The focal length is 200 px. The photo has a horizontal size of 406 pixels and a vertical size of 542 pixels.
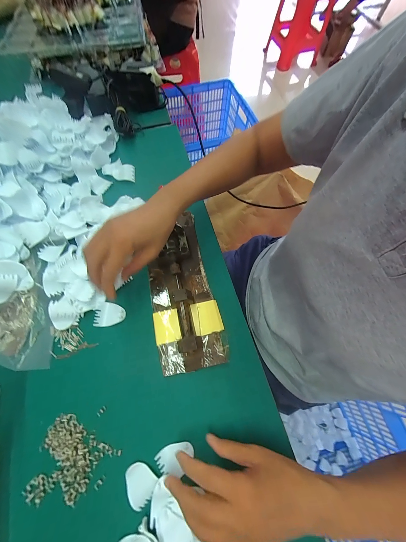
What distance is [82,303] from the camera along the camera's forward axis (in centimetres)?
32.7

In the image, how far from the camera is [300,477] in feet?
0.713

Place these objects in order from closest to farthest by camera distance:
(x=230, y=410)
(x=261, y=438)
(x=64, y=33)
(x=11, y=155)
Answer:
(x=261, y=438) < (x=230, y=410) < (x=11, y=155) < (x=64, y=33)

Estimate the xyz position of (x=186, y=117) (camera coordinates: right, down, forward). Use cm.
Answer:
(-9.9, -91.9, 122.0)

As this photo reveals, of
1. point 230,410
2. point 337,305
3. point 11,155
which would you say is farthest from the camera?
point 11,155

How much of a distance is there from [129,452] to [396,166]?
0.438 m

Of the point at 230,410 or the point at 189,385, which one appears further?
the point at 189,385

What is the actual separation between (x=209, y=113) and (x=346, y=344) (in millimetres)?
1515

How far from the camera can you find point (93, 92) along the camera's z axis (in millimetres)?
463

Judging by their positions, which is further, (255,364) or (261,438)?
(255,364)

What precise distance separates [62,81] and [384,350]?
719mm

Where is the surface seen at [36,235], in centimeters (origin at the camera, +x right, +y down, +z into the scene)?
(-28.8, -6.2, 35.1)

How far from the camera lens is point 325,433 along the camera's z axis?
0.846m

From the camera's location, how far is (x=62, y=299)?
1.088 feet

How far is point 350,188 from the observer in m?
0.209

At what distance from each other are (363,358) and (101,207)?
449 mm

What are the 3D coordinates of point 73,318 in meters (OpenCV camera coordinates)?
(-0.210, 0.077, 0.329)

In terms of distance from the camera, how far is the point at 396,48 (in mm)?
176

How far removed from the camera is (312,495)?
0.675 ft

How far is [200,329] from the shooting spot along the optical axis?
1.065ft

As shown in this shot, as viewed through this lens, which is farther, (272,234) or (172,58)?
(172,58)

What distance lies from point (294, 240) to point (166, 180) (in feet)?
1.651

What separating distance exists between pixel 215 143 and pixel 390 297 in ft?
3.451
